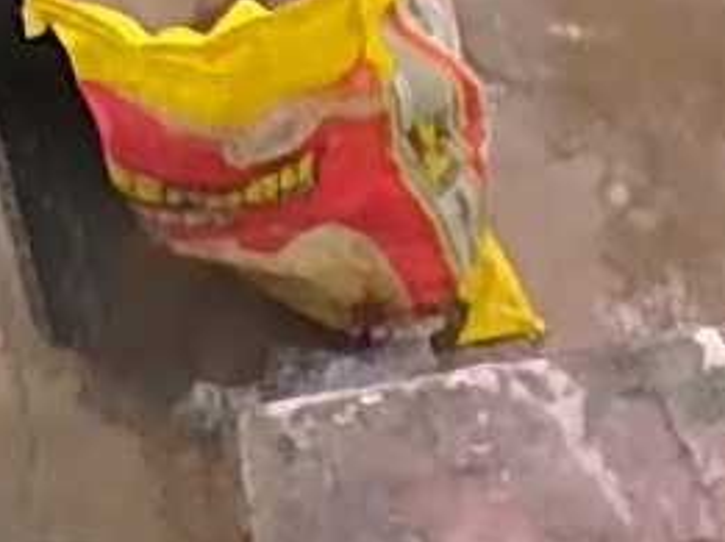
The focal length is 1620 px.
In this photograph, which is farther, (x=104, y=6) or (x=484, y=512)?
(x=104, y=6)

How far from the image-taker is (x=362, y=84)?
1311 mm

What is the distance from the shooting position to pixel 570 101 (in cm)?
198.3

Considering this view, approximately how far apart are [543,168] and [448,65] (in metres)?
0.405

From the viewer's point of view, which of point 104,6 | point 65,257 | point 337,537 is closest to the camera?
point 337,537

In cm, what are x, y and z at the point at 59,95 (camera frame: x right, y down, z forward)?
(-28.2, -16.3, 150.6)

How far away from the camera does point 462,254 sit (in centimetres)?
170.4

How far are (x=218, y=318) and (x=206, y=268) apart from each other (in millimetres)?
63

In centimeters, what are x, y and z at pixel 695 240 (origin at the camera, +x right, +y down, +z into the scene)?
(37.3, -3.4, 180.6)

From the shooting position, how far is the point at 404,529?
2.625 feet

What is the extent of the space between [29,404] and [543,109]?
0.716 meters

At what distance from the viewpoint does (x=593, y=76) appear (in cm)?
200.9

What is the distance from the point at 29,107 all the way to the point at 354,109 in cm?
34.4

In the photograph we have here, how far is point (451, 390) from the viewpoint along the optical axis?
2.817 ft

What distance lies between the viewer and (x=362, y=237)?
1.632 metres

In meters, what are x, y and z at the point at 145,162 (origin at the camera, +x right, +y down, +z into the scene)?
(-0.182, -0.091, 1.358)

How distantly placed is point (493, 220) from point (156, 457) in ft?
1.605

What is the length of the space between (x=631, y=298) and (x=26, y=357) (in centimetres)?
67.3

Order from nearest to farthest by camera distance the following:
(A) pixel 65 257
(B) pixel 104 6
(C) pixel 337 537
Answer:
(C) pixel 337 537 < (B) pixel 104 6 < (A) pixel 65 257

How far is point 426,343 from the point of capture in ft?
5.630

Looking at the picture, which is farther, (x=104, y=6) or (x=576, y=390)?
(x=104, y=6)

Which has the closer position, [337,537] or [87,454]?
[337,537]

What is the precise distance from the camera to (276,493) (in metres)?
0.815
